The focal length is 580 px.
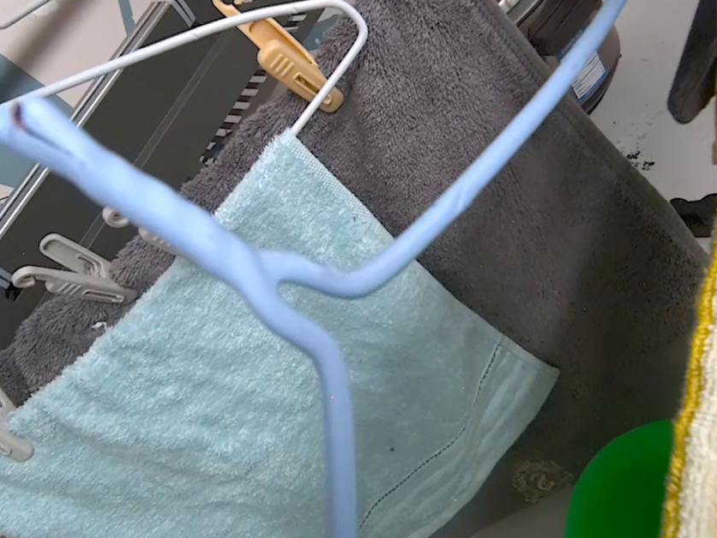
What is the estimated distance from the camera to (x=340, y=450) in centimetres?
8.0

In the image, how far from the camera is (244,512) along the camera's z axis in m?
0.370

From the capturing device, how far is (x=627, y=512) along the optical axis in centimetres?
38.0

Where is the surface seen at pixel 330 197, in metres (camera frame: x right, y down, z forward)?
(-0.014, -0.032, 0.276)

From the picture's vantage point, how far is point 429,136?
0.299 metres

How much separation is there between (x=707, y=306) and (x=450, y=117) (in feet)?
0.562

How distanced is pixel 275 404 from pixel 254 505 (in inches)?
3.11

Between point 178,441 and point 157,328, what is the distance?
0.070 metres

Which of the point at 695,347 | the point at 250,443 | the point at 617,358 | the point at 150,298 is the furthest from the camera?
the point at 617,358

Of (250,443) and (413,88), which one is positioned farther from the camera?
(250,443)

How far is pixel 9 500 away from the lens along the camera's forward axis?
0.330 meters

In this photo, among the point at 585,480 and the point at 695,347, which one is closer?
the point at 695,347

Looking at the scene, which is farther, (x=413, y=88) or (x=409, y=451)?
(x=409, y=451)

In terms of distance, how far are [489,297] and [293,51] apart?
186mm

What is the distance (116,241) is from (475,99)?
0.259 m

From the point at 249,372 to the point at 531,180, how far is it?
0.185 m

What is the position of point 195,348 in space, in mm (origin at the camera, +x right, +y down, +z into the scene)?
(-83, 38, 292)

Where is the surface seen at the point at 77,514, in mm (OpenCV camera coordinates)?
(-170, 138, 345)

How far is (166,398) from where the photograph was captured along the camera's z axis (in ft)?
0.987

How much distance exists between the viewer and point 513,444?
44.4cm

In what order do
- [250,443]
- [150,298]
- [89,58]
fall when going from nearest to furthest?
[150,298]
[250,443]
[89,58]

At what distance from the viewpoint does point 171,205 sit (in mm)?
69

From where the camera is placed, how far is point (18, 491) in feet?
1.074
